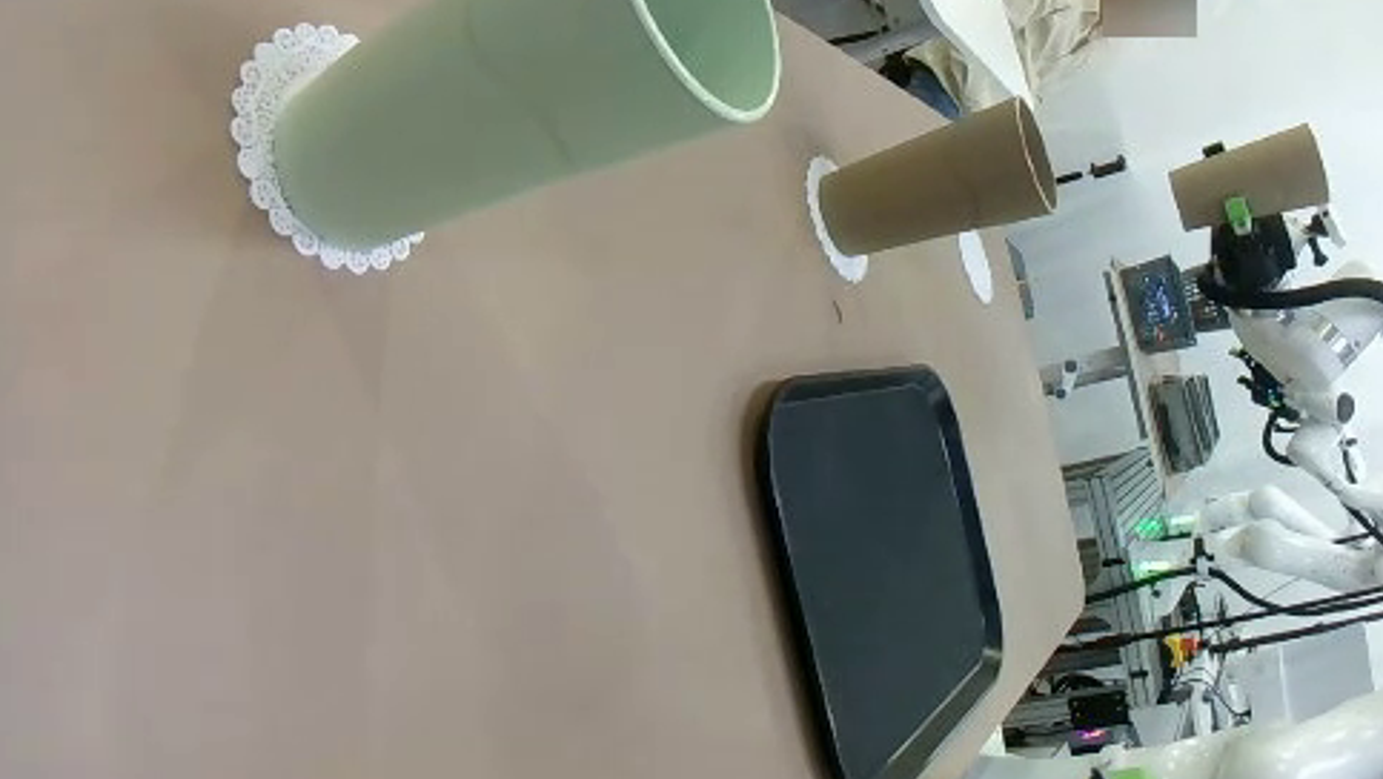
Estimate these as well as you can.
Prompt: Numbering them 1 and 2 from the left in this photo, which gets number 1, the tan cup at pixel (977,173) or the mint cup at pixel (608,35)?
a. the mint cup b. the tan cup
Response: a.

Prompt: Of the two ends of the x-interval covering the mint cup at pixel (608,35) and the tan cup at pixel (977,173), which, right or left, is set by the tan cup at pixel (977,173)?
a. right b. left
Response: a.

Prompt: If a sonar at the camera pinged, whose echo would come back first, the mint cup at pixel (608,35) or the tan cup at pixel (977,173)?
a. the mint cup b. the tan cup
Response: a.

